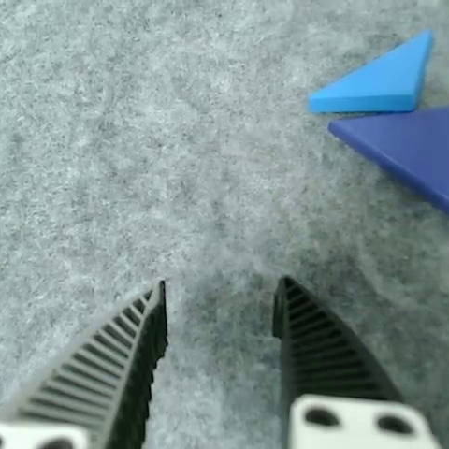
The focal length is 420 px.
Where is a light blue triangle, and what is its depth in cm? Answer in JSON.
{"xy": [381, 79], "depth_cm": 13.8}
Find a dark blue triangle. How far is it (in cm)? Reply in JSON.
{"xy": [441, 153], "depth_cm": 13.3}
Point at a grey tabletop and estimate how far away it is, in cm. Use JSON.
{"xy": [50, 139], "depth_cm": 16.5}
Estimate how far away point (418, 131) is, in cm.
13.6
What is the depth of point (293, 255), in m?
0.148
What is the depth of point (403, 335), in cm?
14.0
